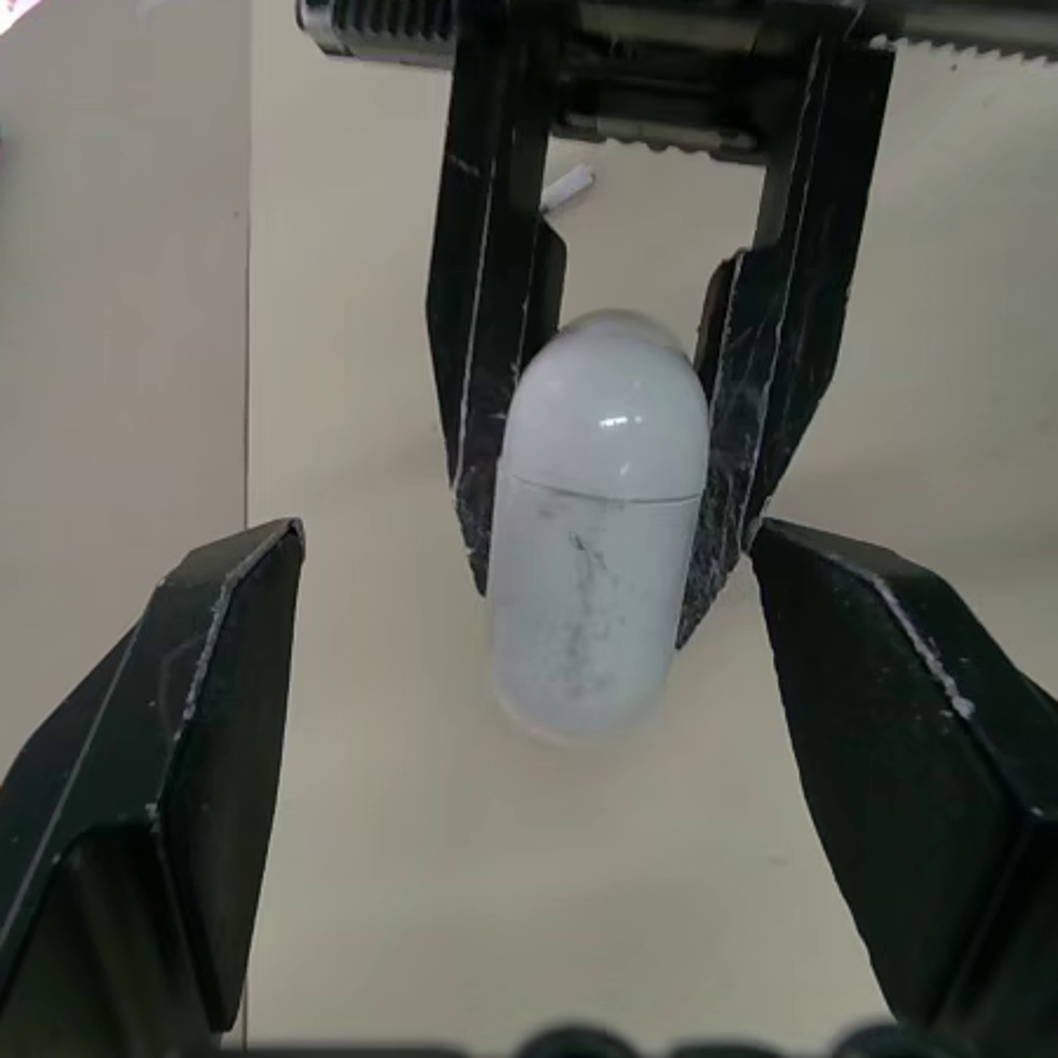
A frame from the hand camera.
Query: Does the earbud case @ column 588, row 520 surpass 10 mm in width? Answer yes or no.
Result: yes
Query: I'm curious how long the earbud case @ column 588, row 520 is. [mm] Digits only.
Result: 49
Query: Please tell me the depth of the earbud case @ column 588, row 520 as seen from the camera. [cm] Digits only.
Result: 9.5
